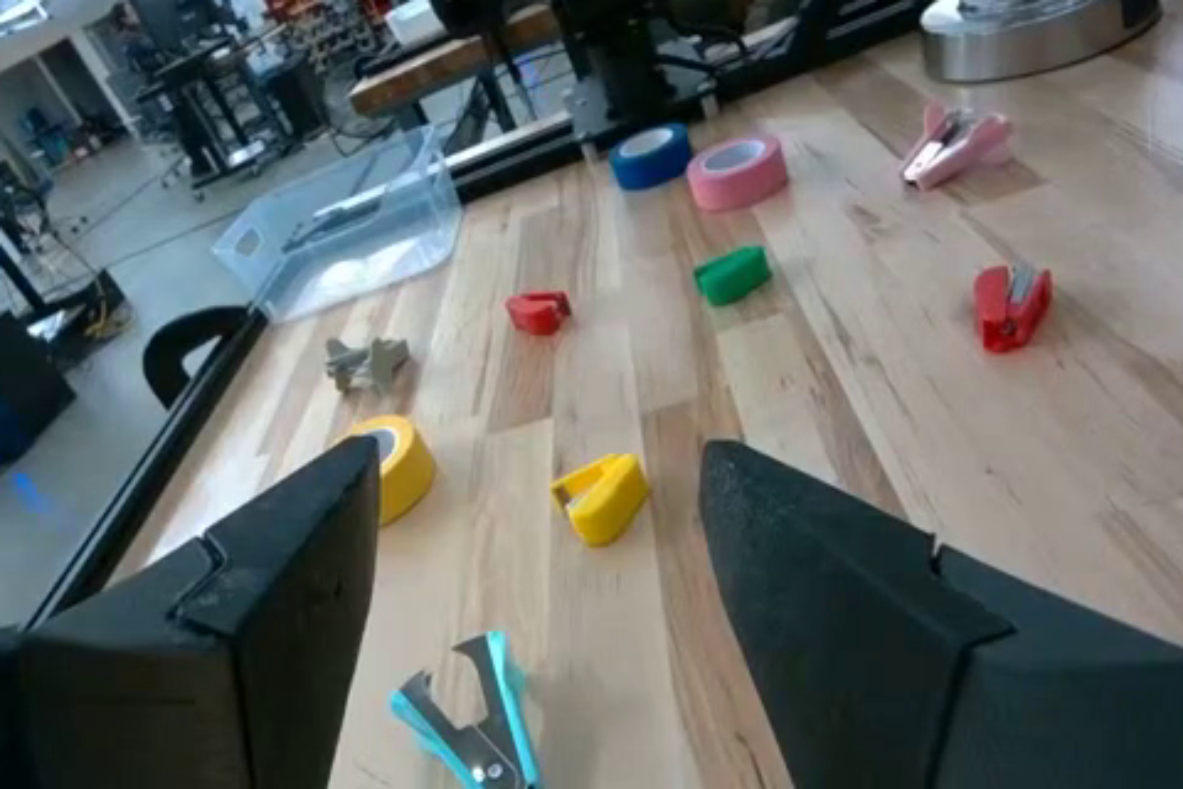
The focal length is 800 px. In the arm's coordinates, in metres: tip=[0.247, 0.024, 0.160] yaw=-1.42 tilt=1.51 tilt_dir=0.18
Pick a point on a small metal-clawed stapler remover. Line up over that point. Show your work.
Small metal-clawed stapler remover: at (484, 750)
Where the gripper would land: below the image
Gap right in the image ≈ -0.069 m
Gap up in the image ≈ 0.089 m
Image right, in the arm's axes = (cos(yaw), sin(yaw)) = (cos(-1.42), sin(-1.42)) = (0.150, -0.989)
Image up, in the arm's axes = (-sin(yaw), cos(yaw)) = (0.989, 0.150)
Move = gap right × image right + gap up × image up = -0.069 × (0.150, -0.989) + 0.089 × (0.989, 0.150) = (0.078, 0.082) m
New position = tip + move = (0.247, 0.024) + (0.078, 0.082) = (0.325, 0.106) m
Length of the move = √(0.078² + 0.082²) = 0.113 m
Lined up before the move (within 0.02 m)? 0.113 ≥ 0.02, so no
